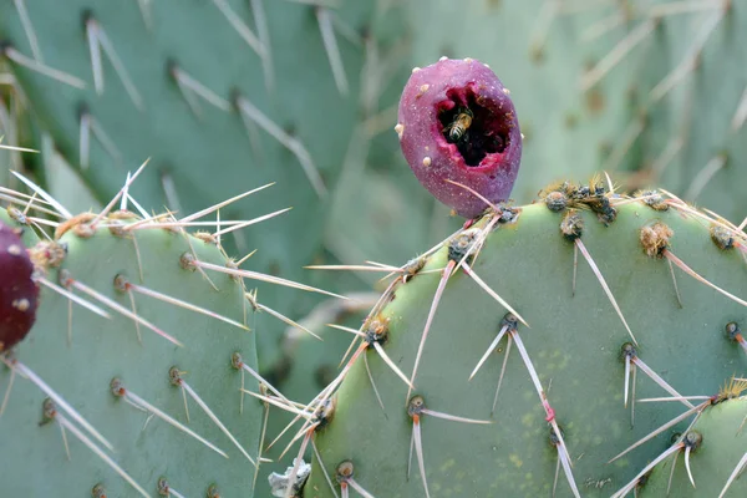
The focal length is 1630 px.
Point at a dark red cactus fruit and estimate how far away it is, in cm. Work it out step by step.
Location: (460, 133)
Edge pixels: (438, 61), (483, 209)
Size in pixels = sqrt((483 - 438)**2 + (209 - 61)**2) = 155 px
Real size ~ 6.0 cm
Depth = focal length * real size / size in pixels = 1630 * 6.0 / 155 = 63.1 cm
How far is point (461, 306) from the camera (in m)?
0.627
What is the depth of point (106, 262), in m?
0.614
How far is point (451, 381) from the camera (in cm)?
63.4
